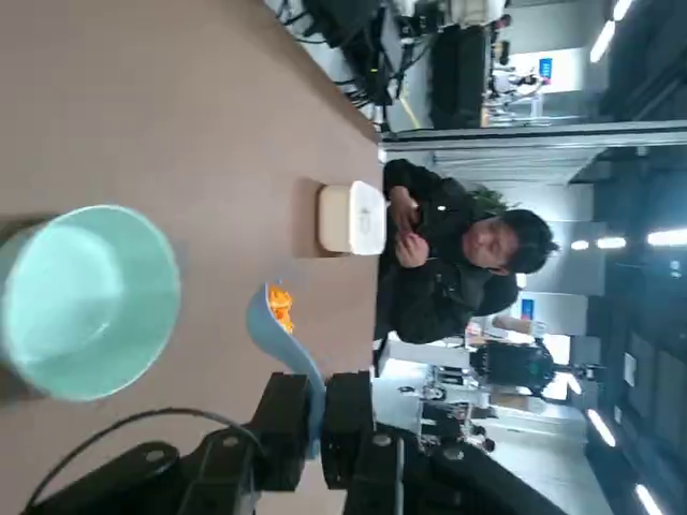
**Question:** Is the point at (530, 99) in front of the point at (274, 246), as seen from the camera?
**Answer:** nope

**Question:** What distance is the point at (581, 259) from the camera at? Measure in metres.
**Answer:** Around 6.39 m.

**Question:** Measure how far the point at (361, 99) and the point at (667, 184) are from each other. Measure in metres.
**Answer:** Best guess: 6.59 m.

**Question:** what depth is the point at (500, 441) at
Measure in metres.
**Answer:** Depth: 6.98 m.

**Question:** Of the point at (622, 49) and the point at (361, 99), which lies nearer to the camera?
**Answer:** The point at (361, 99) is the nearer one.

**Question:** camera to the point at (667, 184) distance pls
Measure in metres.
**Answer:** Looks like 5.69 m.

